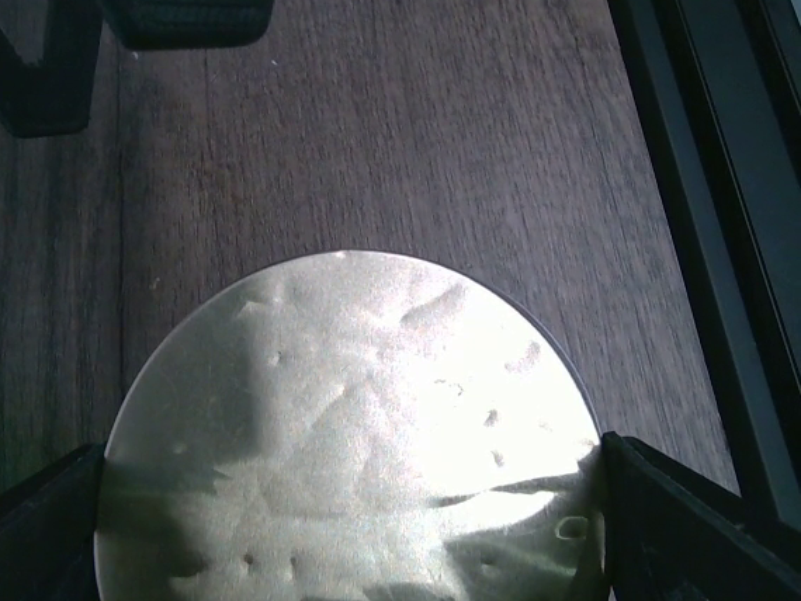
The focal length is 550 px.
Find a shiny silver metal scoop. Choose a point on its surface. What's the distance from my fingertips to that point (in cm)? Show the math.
Where the fingertips would meet: at (360, 476), depth ≈ 9.5 cm
Shiny silver metal scoop: at (356, 431), depth ≈ 8.8 cm
Ahead = object depth − fingertip depth = 8.8 − 9.5 = -0.7 cm
Right of the fingertips ≈ -0.1 cm
Down from the fingertips ≈ -1.0 cm
Total distance = √(ahead² + right² + down²) = √((-0.7)² + (-0.1)² + (-1.0)²) = 1.2 cm
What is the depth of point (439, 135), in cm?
18.5
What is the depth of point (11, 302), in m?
0.171
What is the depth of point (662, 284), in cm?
17.4
